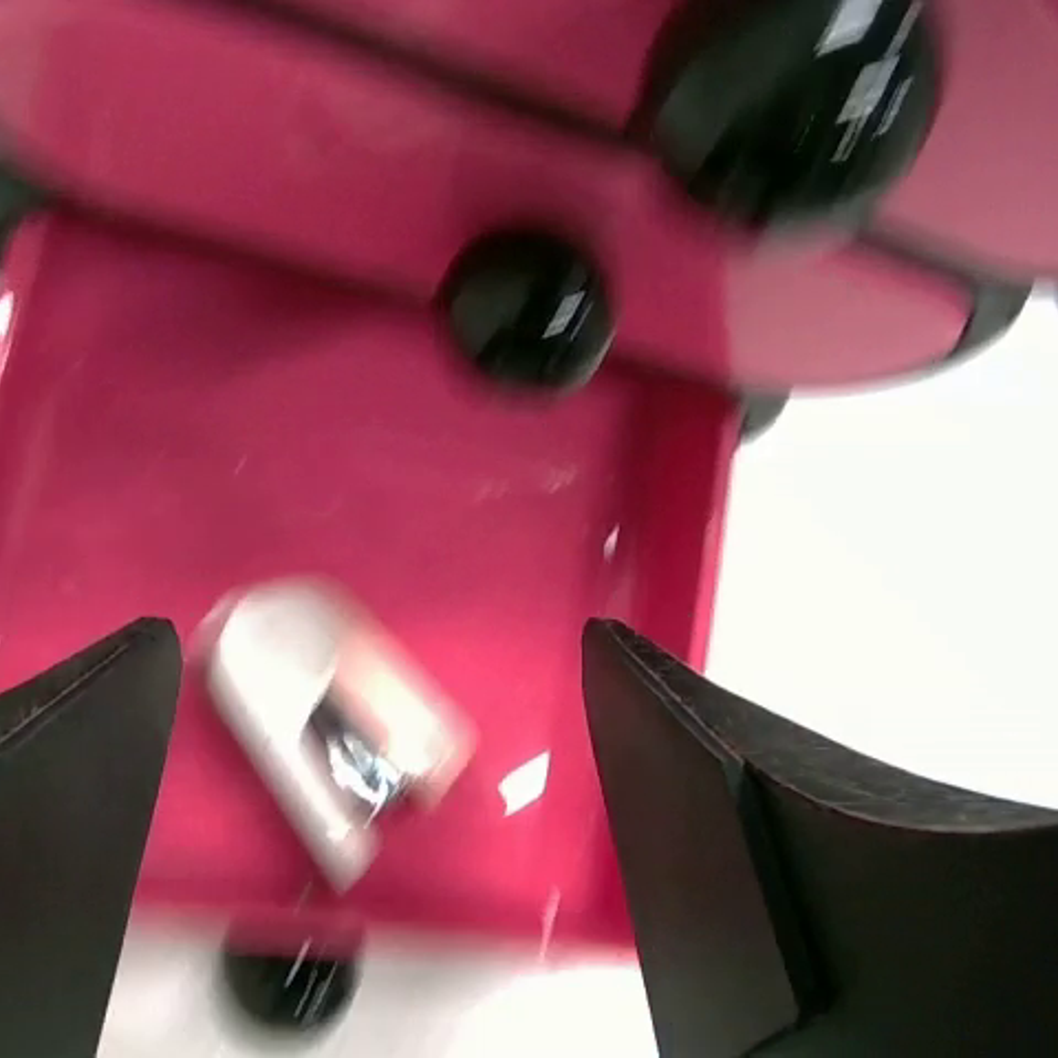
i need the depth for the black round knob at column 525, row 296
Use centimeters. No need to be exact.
About 14 cm from the camera.

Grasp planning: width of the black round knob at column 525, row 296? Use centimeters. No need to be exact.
About 3 cm, judging by the image.

